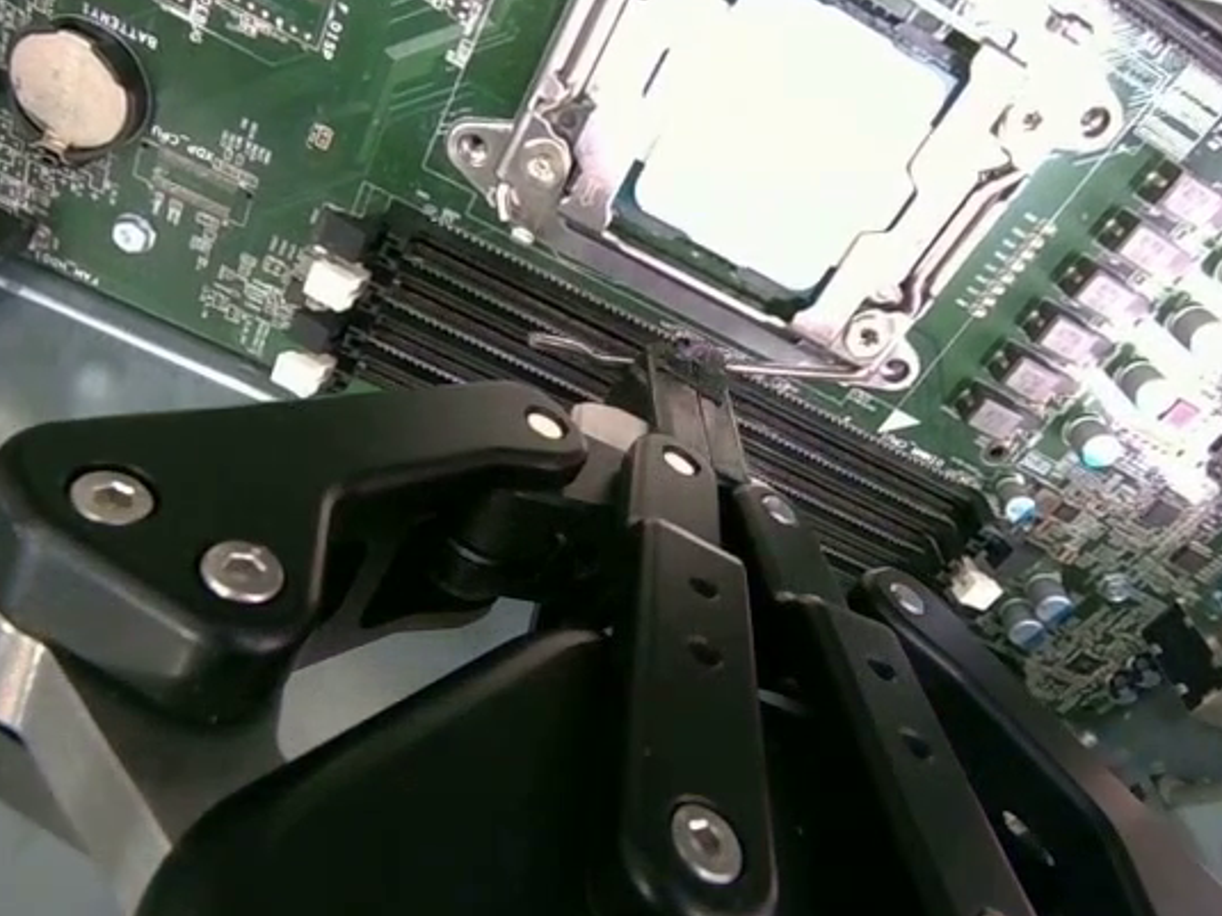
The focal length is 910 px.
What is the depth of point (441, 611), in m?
0.110
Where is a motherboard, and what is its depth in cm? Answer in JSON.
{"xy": [259, 51], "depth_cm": 15.6}
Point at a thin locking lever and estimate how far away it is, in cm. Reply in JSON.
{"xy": [558, 343], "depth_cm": 18.3}
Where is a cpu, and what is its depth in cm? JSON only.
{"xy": [793, 113], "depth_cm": 15.1}
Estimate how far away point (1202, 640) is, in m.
0.206
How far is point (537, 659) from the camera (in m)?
0.084
